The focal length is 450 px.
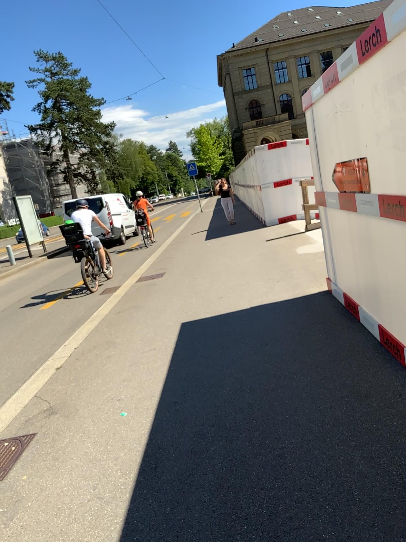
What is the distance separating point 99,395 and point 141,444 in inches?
39.7

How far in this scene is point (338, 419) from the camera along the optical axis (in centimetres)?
256

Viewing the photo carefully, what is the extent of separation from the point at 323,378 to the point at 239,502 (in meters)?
1.22

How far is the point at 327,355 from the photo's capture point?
3426 millimetres

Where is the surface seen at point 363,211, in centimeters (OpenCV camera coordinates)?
(113, -41, 321)

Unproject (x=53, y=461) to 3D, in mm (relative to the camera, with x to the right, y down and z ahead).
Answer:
(-919, 1169, 2766)

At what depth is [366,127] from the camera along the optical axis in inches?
115

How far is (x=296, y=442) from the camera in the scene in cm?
242

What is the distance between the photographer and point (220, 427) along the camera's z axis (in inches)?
107

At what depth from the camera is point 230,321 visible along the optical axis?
4.72 meters

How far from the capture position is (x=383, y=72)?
247 cm

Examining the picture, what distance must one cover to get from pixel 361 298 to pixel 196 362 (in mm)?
1454

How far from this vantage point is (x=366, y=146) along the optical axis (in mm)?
2982

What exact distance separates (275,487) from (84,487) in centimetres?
103

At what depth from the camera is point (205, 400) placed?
10.2ft

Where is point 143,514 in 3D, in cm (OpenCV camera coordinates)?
(-28, 115, 214)

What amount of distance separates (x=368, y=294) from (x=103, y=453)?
87.5 inches

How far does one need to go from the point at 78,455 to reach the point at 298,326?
2.25 m
